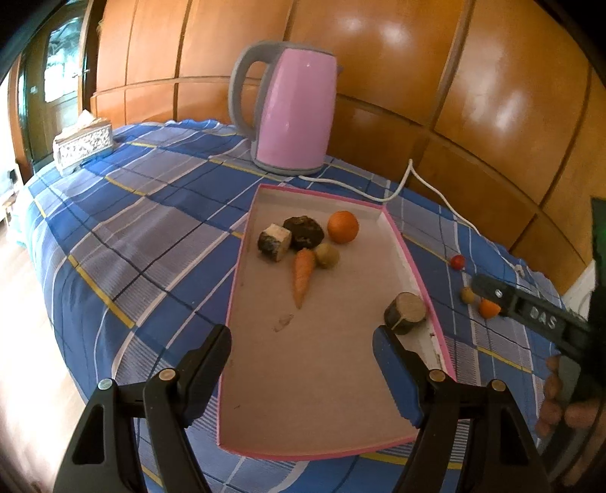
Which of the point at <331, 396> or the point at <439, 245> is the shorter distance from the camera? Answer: Weighing the point at <331, 396> against the point at <439, 245> for camera distance, the nearer is the point at <331, 396>.
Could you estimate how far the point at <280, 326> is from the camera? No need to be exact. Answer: From where the picture was taken, the point at <280, 326> is about 191 millimeters away.
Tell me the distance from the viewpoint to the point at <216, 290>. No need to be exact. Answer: From where the picture was taken, the point at <216, 290> is about 203 millimeters away.
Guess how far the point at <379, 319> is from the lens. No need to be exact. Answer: From the viewpoint of this photo, the point at <379, 319> is 216 millimeters away.
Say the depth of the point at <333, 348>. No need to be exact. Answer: The point at <333, 348> has a depth from the camera of 186 millimeters.
